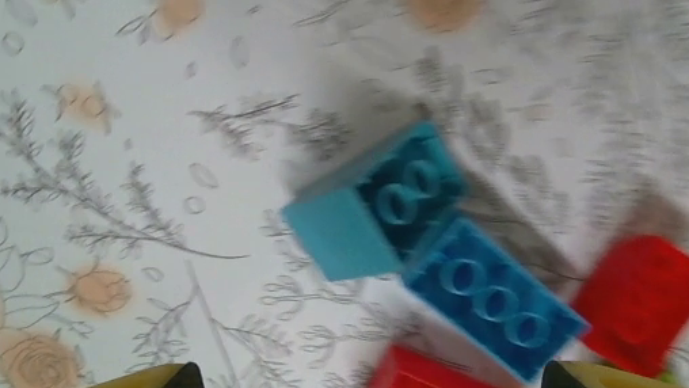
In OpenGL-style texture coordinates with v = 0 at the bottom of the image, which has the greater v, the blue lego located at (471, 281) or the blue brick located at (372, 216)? the blue brick
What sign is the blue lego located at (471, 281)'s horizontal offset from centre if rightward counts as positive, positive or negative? positive
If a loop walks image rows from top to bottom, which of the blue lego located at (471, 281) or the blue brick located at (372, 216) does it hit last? the blue lego
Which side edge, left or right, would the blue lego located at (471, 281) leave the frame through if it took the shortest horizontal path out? right
